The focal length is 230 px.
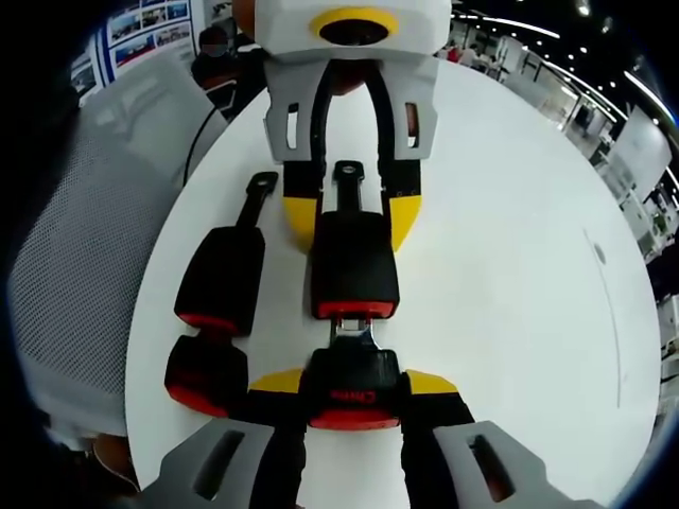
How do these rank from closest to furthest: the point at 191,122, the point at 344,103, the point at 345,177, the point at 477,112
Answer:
the point at 345,177, the point at 191,122, the point at 344,103, the point at 477,112

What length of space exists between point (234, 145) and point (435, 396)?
0.335 m

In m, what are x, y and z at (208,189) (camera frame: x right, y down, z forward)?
(-0.155, -0.082, 0.209)

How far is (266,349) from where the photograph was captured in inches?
5.39

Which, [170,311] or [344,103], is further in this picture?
[344,103]

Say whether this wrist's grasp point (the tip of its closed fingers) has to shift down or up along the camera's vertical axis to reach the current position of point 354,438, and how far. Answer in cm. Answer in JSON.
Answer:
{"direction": "down", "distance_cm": 5.1}

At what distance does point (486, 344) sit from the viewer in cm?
14.1

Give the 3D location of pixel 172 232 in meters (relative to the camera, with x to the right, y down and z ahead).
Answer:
(-0.180, -0.030, 0.180)

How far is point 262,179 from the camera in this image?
0.206 meters

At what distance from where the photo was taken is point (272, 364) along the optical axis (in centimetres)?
13.2

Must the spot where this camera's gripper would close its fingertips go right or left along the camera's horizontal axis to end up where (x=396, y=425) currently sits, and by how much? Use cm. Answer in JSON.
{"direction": "right", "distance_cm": 2.4}

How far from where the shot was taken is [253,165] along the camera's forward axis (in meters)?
0.226

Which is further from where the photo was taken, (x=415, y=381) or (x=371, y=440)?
(x=371, y=440)

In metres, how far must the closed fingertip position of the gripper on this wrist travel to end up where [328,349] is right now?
0.021

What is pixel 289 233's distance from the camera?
0.181 m

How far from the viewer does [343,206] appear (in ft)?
0.571

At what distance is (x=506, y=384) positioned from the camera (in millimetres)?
124

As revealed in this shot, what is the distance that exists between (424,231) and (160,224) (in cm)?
30.5

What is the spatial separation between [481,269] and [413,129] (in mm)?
130

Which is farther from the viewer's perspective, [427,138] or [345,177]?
[345,177]

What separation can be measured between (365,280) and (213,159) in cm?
25.8

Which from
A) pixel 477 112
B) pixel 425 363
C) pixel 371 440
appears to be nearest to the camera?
pixel 371 440

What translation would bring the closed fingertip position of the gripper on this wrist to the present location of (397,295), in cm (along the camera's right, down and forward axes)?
(2.6, -4.2, 0.5)

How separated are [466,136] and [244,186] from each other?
33.9 centimetres

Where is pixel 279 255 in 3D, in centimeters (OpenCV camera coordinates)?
(-5.2, -0.5, 17.2)

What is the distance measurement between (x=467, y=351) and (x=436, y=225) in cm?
11.3

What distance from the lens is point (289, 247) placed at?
0.175m
